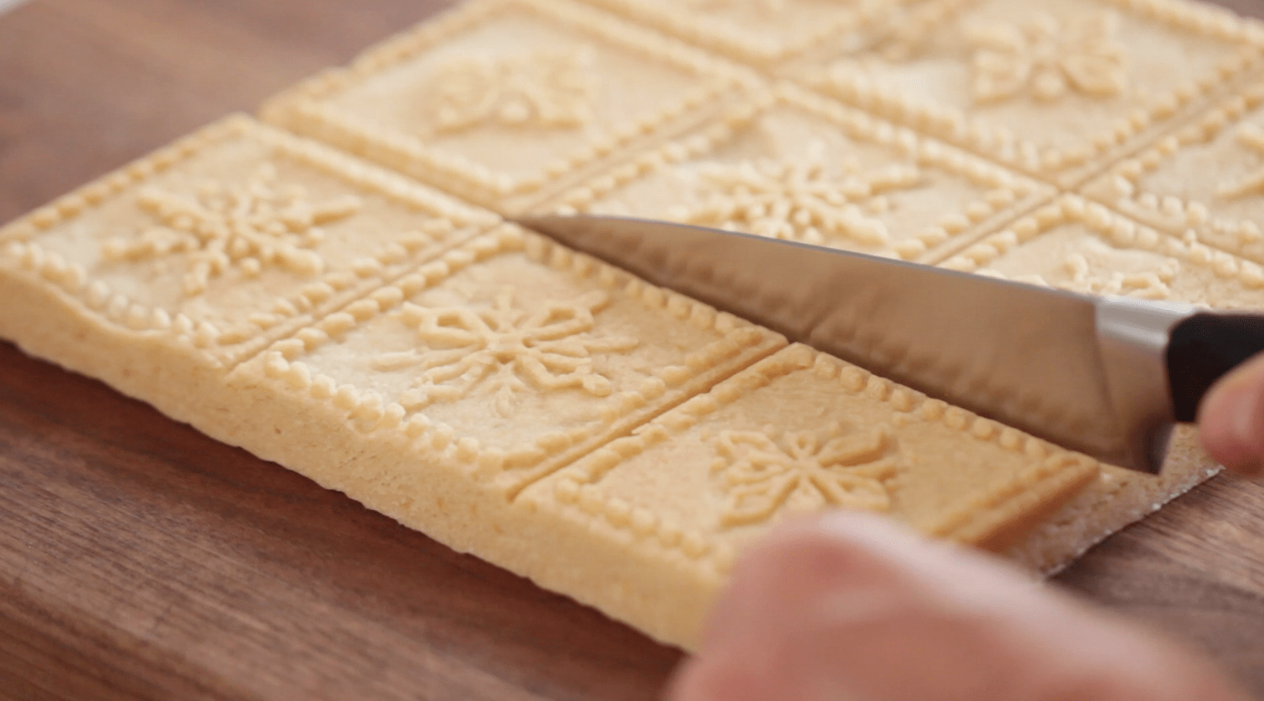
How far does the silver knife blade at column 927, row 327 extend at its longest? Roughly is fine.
3 inches
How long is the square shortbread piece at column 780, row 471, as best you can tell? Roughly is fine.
3 inches
